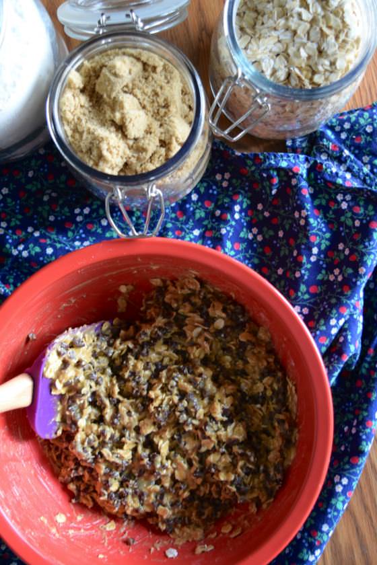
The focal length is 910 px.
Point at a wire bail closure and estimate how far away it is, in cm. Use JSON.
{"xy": [250, 113], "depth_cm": 64.6}
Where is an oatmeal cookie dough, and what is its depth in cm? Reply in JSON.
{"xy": [174, 412], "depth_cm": 63.9}
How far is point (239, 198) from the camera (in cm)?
69.0
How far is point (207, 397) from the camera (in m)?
0.645
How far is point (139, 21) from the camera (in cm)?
63.3
